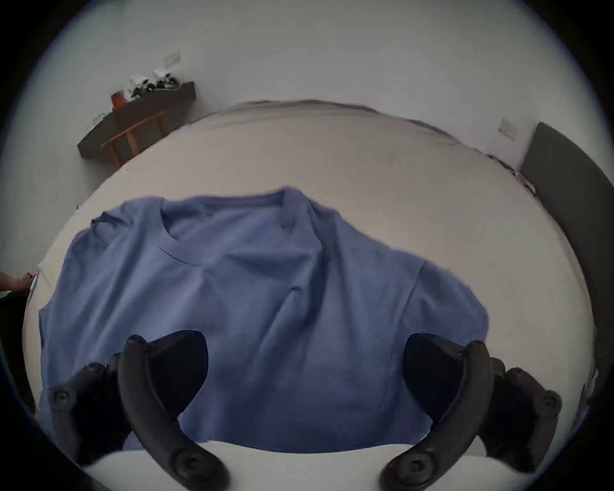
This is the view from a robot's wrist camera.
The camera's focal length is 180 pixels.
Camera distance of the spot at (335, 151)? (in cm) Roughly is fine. Estimated at 30 cm.
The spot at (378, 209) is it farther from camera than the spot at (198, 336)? yes
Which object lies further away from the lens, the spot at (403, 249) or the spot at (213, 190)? The spot at (213, 190) is further away.
